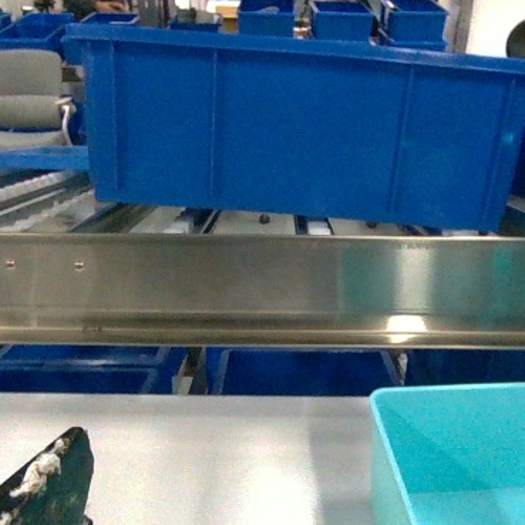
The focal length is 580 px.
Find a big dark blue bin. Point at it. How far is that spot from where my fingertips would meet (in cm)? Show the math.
Where the fingertips would meet: at (329, 445), depth ≈ 10.0 cm
Big dark blue bin: at (262, 124), depth ≈ 57.9 cm
Forward = object depth - fingertip depth = 57.9 - 10.0 = 47.9 cm
Right of the fingertips ≈ -2.6 cm
Down from the fingertips ≈ -21.5 cm
Straight-line distance = √(forward² + right² + down²) = √(47.9² + (-2.6)² + (-21.5)²) = 52.6 cm
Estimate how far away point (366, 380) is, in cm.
117.0
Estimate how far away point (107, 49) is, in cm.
55.2
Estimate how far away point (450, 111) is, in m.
0.571
